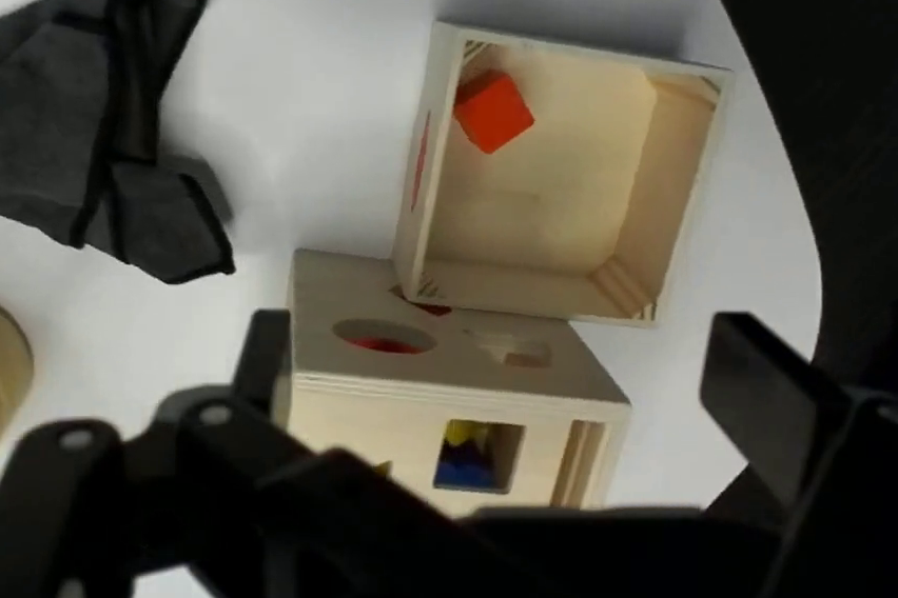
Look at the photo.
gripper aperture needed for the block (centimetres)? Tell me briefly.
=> Maybe 3.4 centimeters.
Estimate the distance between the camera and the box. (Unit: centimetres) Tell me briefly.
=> Close to 40.9 centimeters.
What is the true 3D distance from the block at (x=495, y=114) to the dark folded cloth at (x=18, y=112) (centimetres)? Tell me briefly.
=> Approximately 22.8 centimeters.
